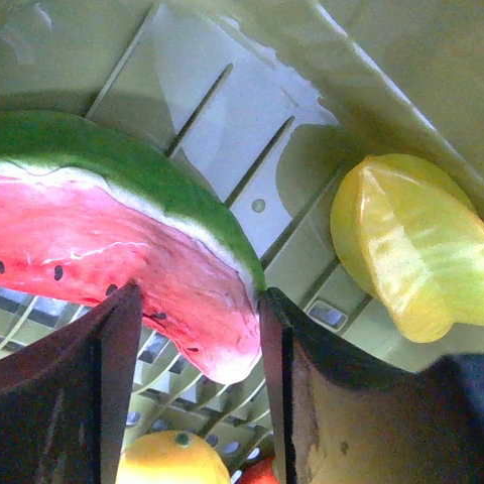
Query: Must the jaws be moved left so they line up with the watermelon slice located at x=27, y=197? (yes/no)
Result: Yes.
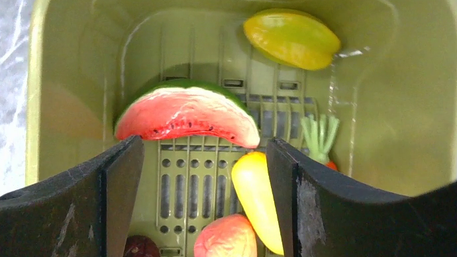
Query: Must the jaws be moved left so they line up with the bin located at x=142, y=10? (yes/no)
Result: Yes.
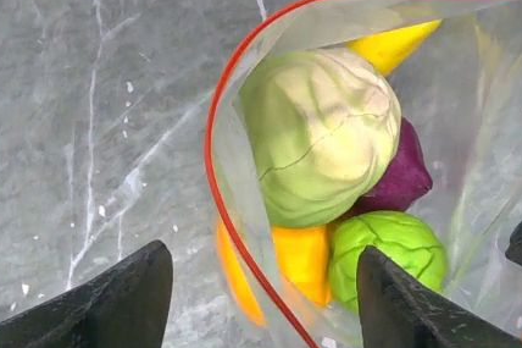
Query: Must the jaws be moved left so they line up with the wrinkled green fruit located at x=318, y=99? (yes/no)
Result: No.
